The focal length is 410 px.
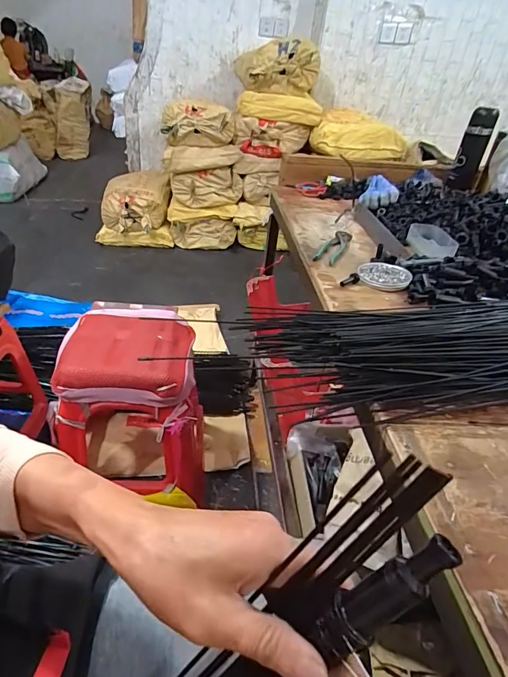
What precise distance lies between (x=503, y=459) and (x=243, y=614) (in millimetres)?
344

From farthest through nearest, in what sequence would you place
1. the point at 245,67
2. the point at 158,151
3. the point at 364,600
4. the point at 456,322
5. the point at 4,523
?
the point at 158,151 → the point at 245,67 → the point at 456,322 → the point at 4,523 → the point at 364,600

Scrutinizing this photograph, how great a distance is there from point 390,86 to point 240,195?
37.44 inches

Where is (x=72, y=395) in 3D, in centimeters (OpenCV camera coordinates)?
(-39.9, 12.2, 85.8)

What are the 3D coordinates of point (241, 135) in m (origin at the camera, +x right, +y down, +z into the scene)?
(-0.073, -1.042, 2.035)

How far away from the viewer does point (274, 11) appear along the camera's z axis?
2.176 m

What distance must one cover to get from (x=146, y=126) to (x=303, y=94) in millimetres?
980

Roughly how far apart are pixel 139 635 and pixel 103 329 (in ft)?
2.395

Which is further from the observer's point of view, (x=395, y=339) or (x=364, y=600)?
(x=395, y=339)

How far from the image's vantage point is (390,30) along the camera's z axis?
6.815 feet

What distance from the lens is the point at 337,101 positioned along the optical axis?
2220 millimetres

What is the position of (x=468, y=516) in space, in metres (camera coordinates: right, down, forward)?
(0.186, 0.155, 0.386)

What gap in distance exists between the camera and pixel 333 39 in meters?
2.131

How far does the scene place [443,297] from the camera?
0.672 meters

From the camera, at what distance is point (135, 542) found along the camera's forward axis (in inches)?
8.88

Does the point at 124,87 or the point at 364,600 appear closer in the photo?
the point at 364,600

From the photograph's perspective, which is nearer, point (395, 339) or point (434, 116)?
point (395, 339)

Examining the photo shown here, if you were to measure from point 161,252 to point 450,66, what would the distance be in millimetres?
1829

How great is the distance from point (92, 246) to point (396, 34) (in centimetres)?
199.7

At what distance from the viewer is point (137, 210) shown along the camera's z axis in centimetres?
215.3

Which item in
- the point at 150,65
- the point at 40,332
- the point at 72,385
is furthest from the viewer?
the point at 150,65

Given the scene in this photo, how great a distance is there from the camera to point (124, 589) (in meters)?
0.392

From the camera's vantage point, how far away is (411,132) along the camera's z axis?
91.11 inches
